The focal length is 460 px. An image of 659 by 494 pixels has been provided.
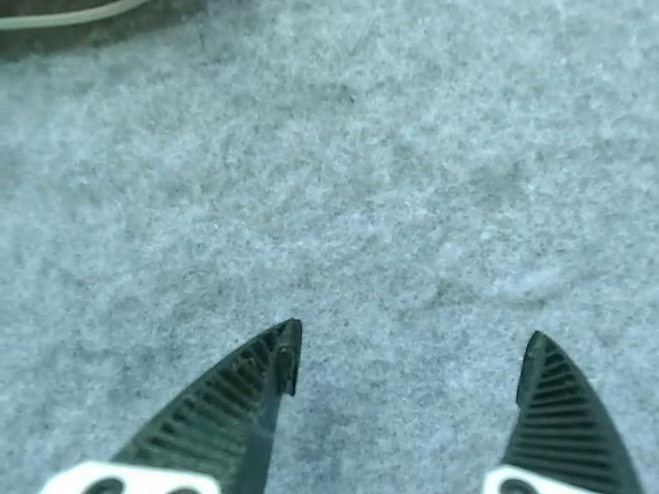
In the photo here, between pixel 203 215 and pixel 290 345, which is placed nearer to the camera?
pixel 290 345

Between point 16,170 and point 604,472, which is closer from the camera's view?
point 604,472

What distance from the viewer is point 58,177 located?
5.67 inches

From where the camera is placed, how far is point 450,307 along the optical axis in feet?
0.45

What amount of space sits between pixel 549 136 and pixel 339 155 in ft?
0.22

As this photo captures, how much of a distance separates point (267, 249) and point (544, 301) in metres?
0.08

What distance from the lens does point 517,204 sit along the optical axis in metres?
0.14

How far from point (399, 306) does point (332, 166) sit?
4.8 centimetres

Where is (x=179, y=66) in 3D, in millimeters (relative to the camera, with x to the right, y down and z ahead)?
(-52, -58, 150)

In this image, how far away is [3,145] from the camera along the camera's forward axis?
0.478ft

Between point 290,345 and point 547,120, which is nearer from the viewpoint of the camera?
point 290,345

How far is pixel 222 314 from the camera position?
0.14m

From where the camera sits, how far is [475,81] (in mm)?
150

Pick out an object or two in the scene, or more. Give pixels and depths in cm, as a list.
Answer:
- grey felt-covered table (412, 154): 14.6 cm

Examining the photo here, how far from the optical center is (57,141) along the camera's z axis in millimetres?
146

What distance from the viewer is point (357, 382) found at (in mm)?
135

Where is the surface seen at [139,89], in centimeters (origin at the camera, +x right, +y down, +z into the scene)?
(-6.4, -5.1, 14.9)

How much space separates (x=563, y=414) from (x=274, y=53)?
0.428 feet
